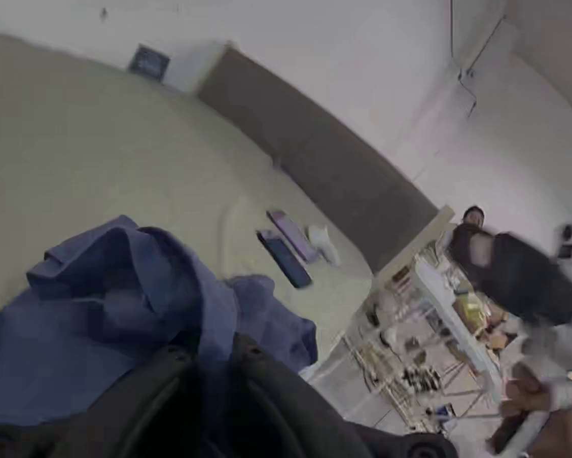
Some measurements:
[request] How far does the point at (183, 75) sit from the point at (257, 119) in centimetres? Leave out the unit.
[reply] 50.4
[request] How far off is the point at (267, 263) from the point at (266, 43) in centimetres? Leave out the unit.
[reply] 138.3
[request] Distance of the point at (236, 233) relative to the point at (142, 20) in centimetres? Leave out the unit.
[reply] 99.4
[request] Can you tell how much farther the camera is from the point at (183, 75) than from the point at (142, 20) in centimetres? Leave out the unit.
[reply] 35.8
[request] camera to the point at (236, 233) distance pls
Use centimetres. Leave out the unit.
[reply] 53.9
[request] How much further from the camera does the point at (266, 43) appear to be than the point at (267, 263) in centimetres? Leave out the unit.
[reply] 84.7
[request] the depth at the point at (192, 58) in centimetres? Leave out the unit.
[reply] 115.7
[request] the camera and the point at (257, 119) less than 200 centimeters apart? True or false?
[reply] true
